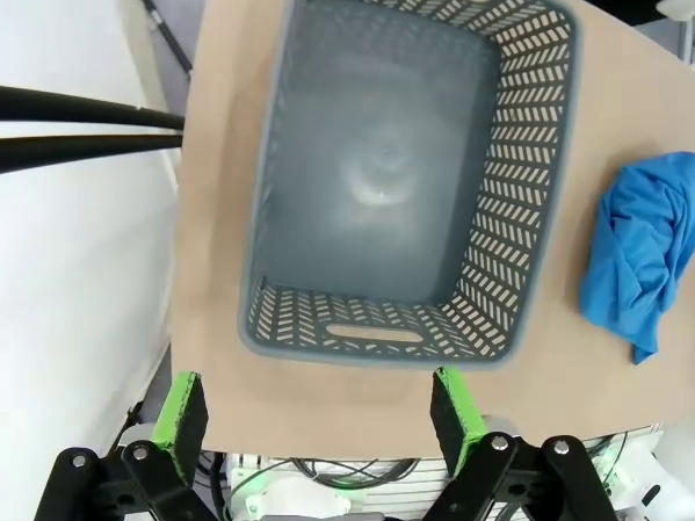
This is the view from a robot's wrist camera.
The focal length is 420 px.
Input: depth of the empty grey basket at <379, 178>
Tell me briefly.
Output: 15.4 inches, roughly.
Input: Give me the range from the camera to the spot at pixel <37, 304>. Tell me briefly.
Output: The spot at pixel <37, 304> sits about 19.4 inches away.
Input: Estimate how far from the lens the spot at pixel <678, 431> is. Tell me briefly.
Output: The spot at pixel <678, 431> sits about 31.1 inches away.
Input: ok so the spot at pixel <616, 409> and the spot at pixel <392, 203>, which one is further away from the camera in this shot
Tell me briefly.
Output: the spot at pixel <616, 409>
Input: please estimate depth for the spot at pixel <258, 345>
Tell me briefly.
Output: Its depth is about 11.3 inches.
